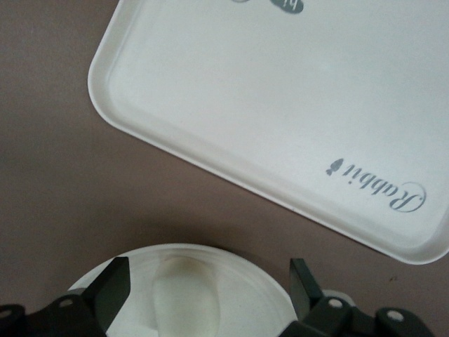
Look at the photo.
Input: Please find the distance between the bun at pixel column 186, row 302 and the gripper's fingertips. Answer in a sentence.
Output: From the end effector fingertips to the bun at pixel column 186, row 302 it is 0.032 metres.
